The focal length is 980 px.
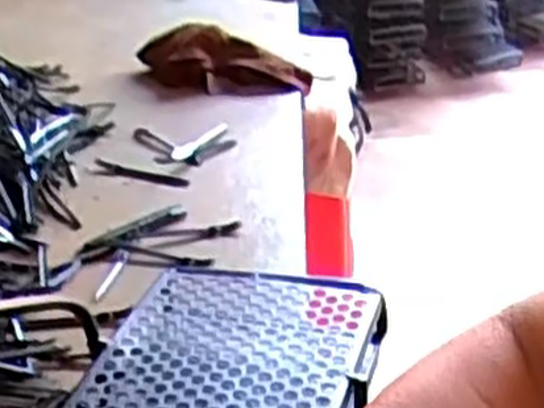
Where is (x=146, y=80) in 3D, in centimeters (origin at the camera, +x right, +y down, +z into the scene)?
(-13.1, -12.9, 102.7)

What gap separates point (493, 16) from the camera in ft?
7.622

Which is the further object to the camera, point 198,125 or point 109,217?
point 198,125

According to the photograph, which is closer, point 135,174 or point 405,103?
point 135,174

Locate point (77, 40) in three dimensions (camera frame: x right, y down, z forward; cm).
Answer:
(-22.0, -18.5, 110.2)

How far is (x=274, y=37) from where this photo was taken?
4.198ft

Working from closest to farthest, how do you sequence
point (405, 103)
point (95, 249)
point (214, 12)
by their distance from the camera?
point (95, 249)
point (214, 12)
point (405, 103)

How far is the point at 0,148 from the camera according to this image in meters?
0.853

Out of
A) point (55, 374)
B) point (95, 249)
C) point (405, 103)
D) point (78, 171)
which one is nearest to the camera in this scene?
point (55, 374)

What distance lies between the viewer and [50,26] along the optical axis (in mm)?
1133

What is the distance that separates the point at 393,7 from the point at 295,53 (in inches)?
32.43

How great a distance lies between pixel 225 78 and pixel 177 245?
281 millimetres

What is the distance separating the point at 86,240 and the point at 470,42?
64.07 inches

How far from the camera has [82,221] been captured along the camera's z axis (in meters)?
0.810

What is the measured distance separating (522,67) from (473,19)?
0.606ft

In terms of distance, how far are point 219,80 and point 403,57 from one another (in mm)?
1215

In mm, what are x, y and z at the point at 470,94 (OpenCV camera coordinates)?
(452, -250, 2259)

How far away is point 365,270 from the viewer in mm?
2050

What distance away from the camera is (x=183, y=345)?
1.827 ft

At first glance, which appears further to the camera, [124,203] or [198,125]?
[198,125]

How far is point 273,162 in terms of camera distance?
2.965 feet

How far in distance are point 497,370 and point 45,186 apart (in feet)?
1.862

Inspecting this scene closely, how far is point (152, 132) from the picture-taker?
92.8cm
